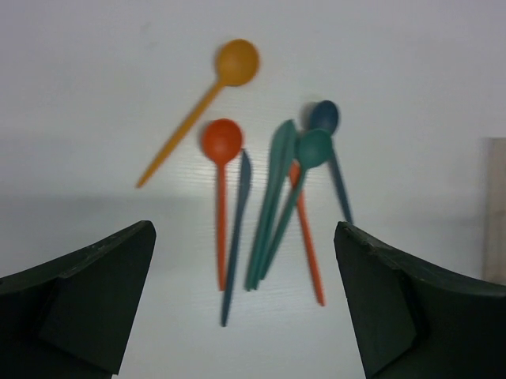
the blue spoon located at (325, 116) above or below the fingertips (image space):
above
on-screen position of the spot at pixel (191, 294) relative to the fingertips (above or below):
below
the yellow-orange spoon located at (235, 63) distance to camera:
0.304 m
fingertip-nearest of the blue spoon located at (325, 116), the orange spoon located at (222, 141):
the orange spoon
